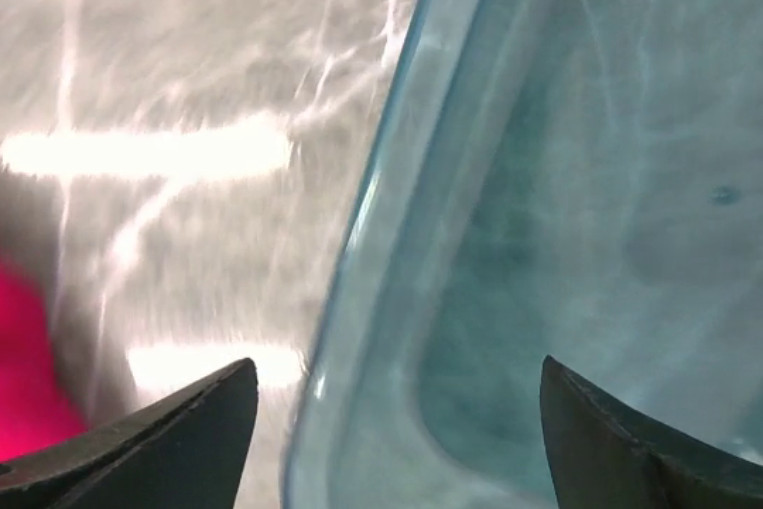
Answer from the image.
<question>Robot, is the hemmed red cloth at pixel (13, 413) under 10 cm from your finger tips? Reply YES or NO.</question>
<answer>NO.</answer>
